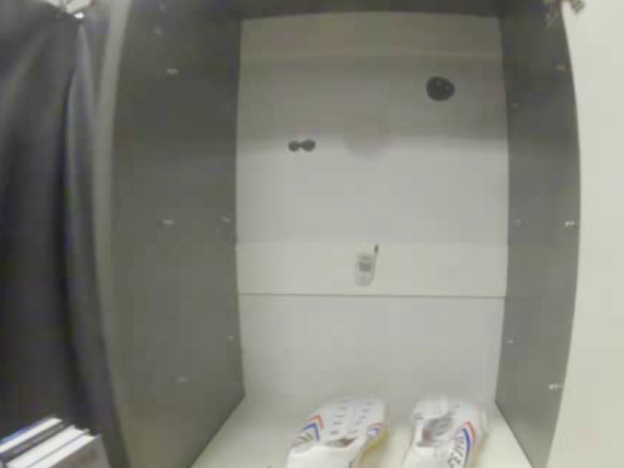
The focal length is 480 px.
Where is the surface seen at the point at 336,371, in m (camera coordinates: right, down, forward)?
(0.031, 0.204, 0.594)

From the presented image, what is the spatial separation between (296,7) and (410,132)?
25.7cm

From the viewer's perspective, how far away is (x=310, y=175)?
0.604m

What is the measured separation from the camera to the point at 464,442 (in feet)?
1.204

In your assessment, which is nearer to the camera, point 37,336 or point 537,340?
point 537,340

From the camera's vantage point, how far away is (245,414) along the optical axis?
1.751 feet

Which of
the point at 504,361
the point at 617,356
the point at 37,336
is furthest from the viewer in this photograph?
the point at 37,336

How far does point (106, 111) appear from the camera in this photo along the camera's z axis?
33.2 cm

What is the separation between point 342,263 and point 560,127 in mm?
325

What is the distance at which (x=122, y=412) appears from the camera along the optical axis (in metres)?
0.328

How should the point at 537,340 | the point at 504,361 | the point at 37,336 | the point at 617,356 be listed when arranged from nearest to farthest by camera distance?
the point at 617,356 < the point at 537,340 < the point at 504,361 < the point at 37,336

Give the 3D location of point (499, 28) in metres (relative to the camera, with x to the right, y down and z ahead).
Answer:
(0.237, -0.331, 0.554)

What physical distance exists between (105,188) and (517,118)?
44.4 cm

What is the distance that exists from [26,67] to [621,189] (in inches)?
44.56

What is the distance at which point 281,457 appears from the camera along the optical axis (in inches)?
16.75

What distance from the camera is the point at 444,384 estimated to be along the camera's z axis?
56.9cm

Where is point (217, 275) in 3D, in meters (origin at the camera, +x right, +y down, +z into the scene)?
(-0.109, 0.052, 0.540)

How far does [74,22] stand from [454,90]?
0.981 metres

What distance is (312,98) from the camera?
1.992 feet

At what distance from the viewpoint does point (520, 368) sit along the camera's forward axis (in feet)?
1.501

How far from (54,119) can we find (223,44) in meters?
0.633

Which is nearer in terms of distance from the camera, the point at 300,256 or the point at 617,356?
the point at 617,356

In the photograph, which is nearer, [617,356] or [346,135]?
[617,356]
